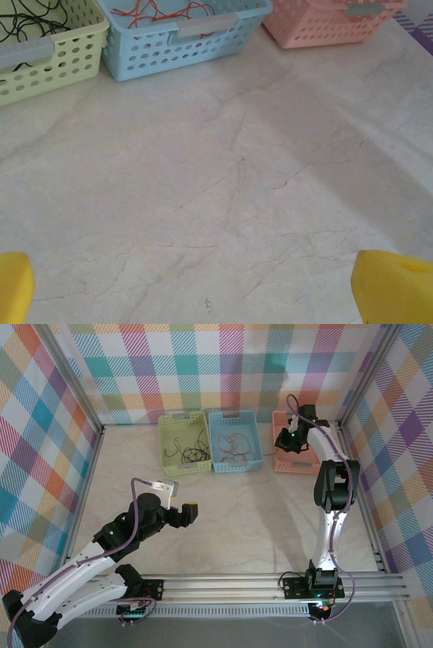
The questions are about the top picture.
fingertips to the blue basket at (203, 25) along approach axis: 31.8 centimeters.
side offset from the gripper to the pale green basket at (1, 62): Left 15.6 centimeters.
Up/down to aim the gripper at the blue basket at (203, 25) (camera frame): Up.
